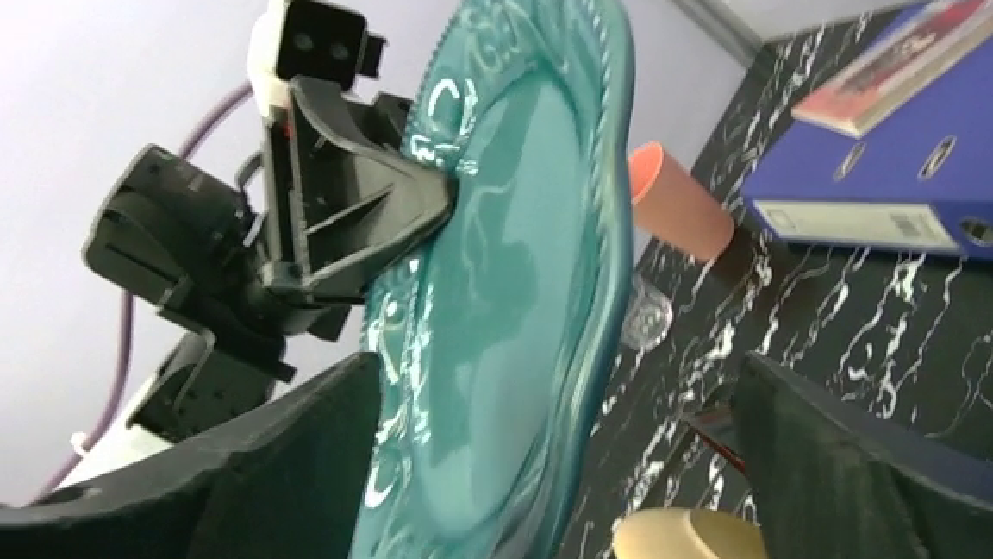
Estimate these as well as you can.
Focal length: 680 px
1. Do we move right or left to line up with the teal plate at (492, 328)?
Left
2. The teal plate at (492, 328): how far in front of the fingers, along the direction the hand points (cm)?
3.2 cm
